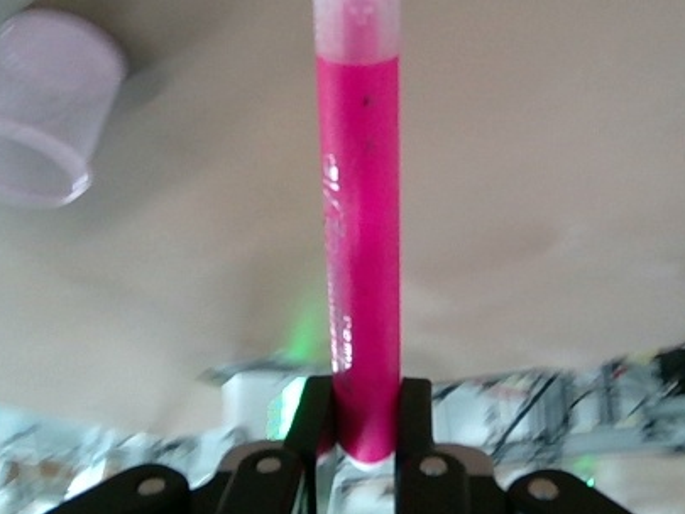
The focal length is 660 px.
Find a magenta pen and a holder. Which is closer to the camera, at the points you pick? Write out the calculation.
Magenta pen: at (356, 208), depth ≈ 11.9 cm
Holder: at (27, 107), depth ≈ 39.9 cm
Comparison: 11.9 < 39.9
Closer: magenta pen
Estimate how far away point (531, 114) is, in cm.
49.0
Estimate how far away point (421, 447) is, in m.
0.125
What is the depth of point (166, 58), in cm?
46.0
